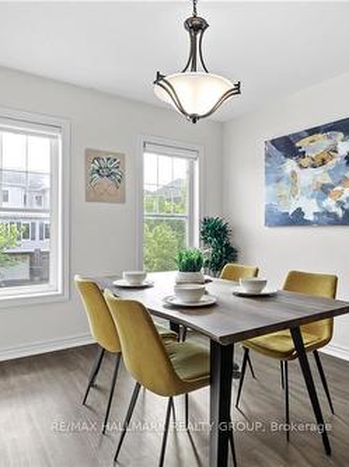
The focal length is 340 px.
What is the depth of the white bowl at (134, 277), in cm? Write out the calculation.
Opposite edges: (122, 276), (146, 276)
True span ~ 16.8 cm
Span in pixels = 146 - 122 = 24 px
Distance from the camera = focal length * true span / span in pixels = 340 * 16.8 / 24 = 238.0 cm
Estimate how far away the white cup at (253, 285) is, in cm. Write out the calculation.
Opposite edges: (239, 285), (266, 285)
True span ~ 15.6 cm
Span in pixels = 266 - 239 = 27 px
Distance from the camera = focal length * true span / span in pixels = 340 * 15.6 / 27 = 196.4 cm
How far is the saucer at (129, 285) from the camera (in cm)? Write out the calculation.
Opposite edges: (112, 283), (153, 284)
True span ~ 28.0 cm
Span in pixels = sqrt((153 - 112)**2 + (284 - 283)**2) = 41 px
Distance from the camera = focal length * true span / span in pixels = 340 * 28.0 / 41 = 232.2 cm
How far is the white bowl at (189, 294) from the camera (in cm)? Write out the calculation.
Opposite edges: (174, 292), (205, 292)
True span ~ 15.9 cm
Span in pixels = 205 - 174 = 31 px
Distance from the camera = focal length * true span / span in pixels = 340 * 15.9 / 31 = 174.4 cm
